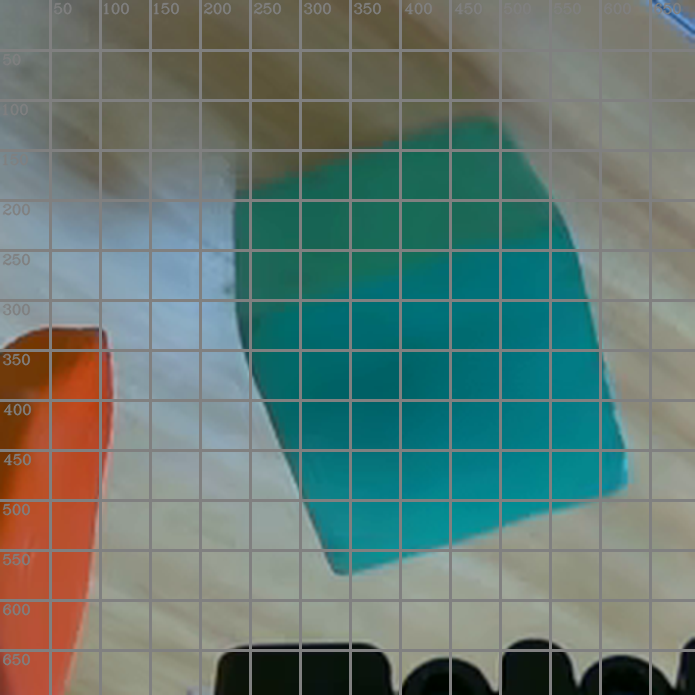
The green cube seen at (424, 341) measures 0.04 m across.
